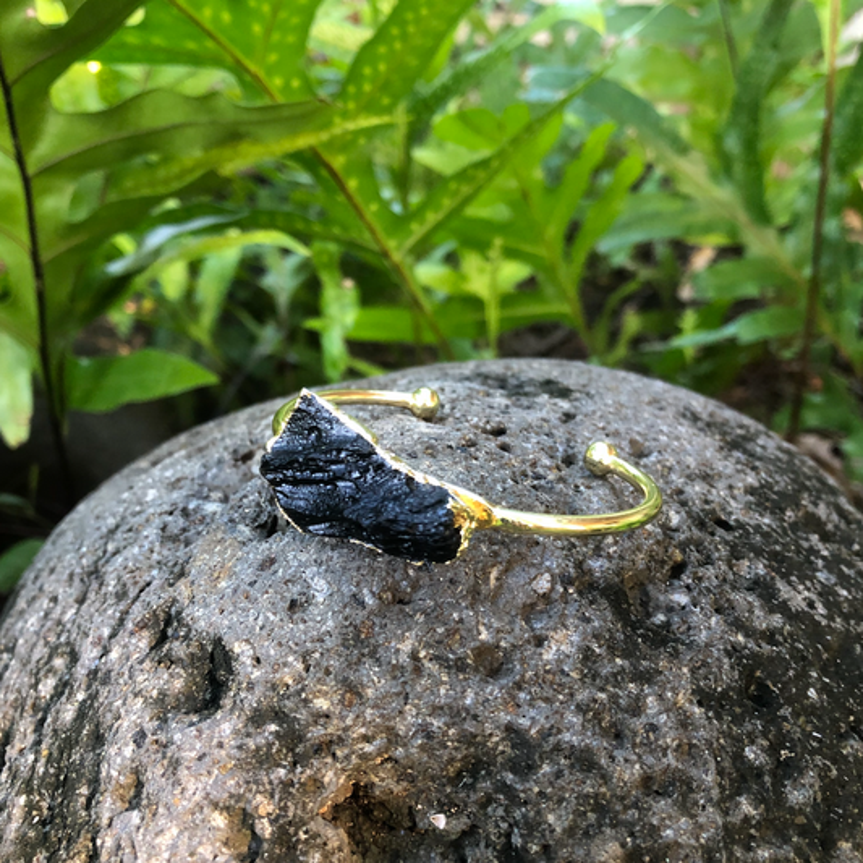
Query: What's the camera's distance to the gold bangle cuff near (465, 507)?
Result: 159 mm.
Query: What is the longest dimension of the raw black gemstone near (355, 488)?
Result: 34 mm.
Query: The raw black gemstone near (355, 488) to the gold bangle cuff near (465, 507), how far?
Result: 19 mm.
